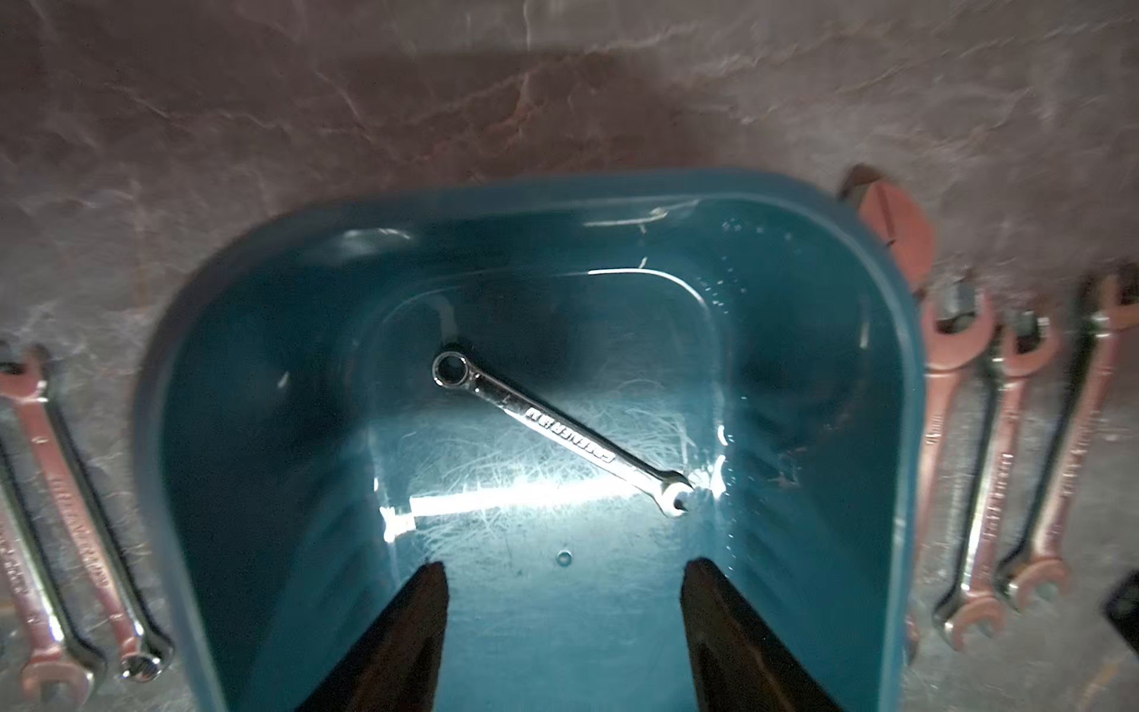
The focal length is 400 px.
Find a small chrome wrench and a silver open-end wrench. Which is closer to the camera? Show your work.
Small chrome wrench: at (457, 374), depth ≈ 14.3 cm
Silver open-end wrench: at (970, 606), depth ≈ 19.5 cm
Comparison: 14.3 < 19.5
Closer: small chrome wrench
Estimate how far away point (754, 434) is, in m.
0.146
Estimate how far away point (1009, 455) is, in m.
0.181
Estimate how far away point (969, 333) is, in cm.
16.4
